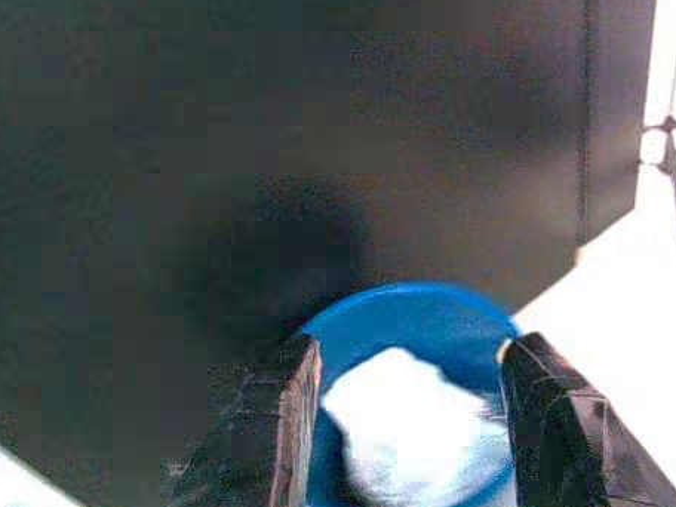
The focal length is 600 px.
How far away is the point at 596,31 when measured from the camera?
73.8 centimetres

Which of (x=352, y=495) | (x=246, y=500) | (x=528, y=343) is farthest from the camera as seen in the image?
(x=352, y=495)

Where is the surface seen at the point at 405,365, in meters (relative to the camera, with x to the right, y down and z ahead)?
(0.081, 0.133, 0.708)

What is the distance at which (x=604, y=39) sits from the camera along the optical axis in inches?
29.70

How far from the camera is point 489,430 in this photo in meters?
0.660

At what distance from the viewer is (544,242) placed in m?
0.865

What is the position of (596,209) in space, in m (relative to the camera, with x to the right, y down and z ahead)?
(0.399, -0.067, 0.920)

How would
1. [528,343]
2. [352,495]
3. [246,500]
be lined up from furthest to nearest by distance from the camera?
[352,495] → [528,343] → [246,500]

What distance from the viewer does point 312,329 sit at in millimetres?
637

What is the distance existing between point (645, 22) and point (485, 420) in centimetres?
55.6

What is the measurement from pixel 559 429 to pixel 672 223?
40.88 inches

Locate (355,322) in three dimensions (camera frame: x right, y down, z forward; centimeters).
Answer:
(1.9, 7.7, 66.4)

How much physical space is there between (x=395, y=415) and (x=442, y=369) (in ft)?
0.273

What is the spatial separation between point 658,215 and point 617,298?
7.84 inches

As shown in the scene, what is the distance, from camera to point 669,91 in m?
0.981

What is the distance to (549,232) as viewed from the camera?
2.826ft

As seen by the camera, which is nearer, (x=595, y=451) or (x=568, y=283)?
(x=595, y=451)

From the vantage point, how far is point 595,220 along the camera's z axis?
36.67 inches

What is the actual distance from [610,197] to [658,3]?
27.6cm

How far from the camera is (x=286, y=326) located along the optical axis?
2.127 feet

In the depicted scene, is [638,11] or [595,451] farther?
[638,11]

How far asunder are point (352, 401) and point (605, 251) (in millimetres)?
529
